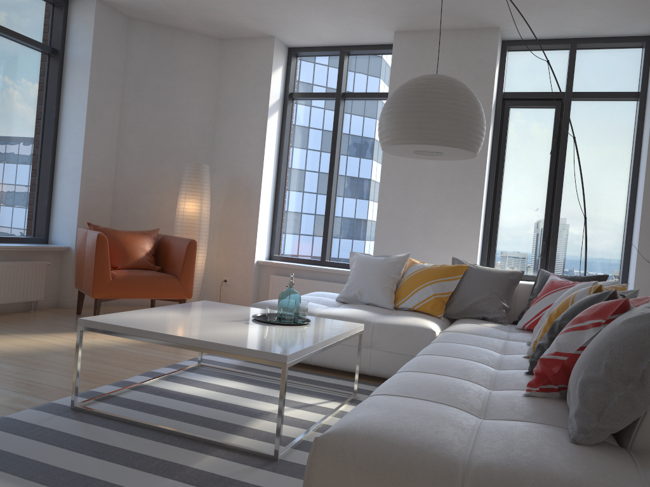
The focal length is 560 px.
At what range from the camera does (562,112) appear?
17.7 ft

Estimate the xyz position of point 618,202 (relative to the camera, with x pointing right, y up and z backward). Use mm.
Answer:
(2733, 381, -5240)

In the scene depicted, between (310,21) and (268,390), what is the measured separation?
376cm

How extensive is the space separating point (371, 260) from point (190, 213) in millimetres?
2159

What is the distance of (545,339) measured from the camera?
244 cm

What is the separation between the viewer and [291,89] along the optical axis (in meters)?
6.35

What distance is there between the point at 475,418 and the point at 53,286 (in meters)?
4.78

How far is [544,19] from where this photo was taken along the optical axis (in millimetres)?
4924

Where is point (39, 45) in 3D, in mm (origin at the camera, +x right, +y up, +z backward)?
(-2696, 1869, -5320)

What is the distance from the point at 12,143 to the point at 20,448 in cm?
390

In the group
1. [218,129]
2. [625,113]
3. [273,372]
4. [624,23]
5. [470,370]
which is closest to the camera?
[470,370]

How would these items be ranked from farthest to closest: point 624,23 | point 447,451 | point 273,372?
point 624,23, point 273,372, point 447,451

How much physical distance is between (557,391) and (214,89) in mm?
5185

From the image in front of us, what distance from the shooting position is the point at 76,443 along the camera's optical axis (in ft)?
7.46

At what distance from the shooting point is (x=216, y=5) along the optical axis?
5294 millimetres

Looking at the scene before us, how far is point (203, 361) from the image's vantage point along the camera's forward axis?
3.83 meters

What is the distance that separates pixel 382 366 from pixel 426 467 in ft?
7.36

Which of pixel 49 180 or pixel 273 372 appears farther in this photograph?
pixel 49 180

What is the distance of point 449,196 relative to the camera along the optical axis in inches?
210

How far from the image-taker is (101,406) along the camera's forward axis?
2735 millimetres

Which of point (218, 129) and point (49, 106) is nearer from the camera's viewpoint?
point (49, 106)

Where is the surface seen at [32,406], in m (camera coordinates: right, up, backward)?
(-1.40, -0.78, -2.68)

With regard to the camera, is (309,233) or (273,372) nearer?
(273,372)
